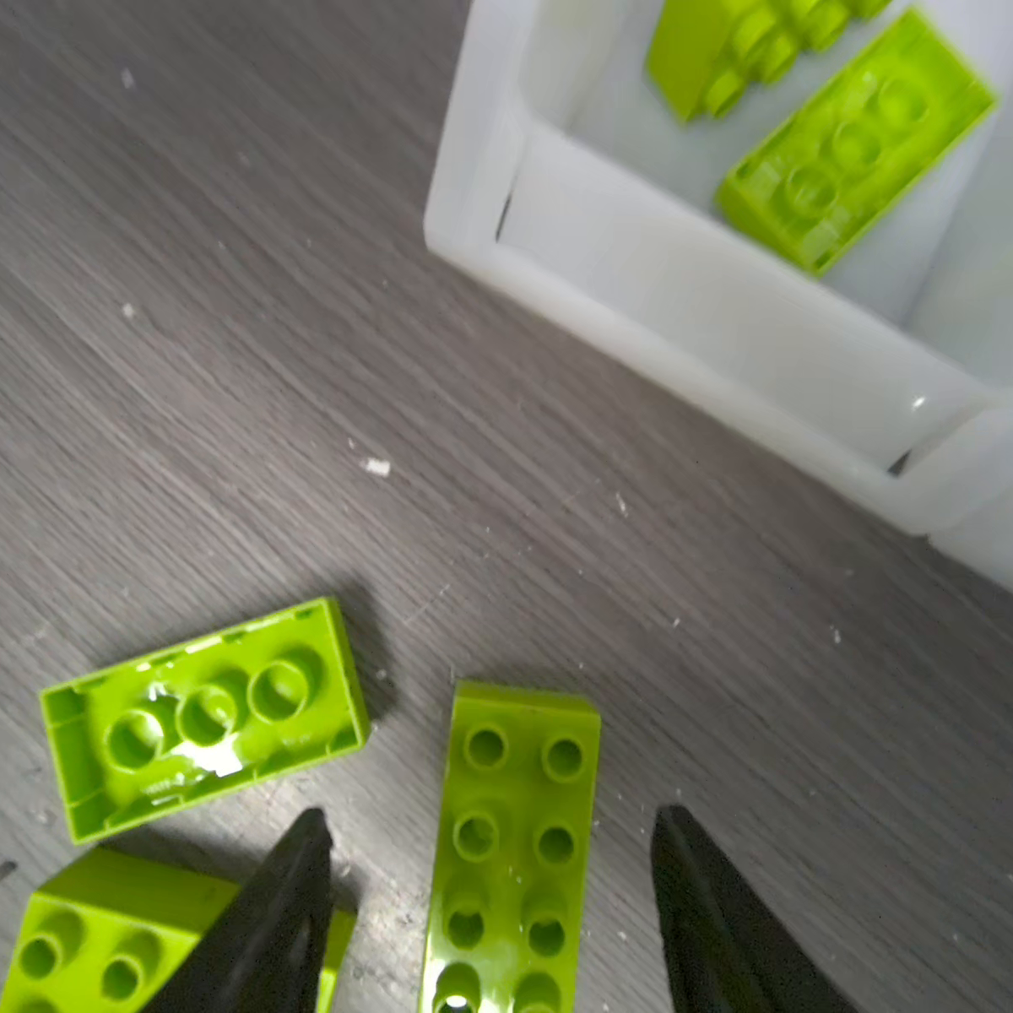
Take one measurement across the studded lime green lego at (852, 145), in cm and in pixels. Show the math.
Real size ≈ 3.1 cm
Endpoints: (810, 102), (901, 196)
Apparent size = √((901 - 810)² + (196 - 102)²) = 131 px
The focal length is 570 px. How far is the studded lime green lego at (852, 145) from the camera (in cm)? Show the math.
Distance from the camera = focal length × real size / apparent size = 570 × 3.1 / 131 = 13.5 cm
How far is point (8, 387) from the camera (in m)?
0.140
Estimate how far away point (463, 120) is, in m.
0.101
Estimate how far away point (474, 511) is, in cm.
14.1
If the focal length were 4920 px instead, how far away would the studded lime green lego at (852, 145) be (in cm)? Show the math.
Distance from the camera = focal length × real size / apparent size = 4920 × 3.1 / 131 = 116.4 cm
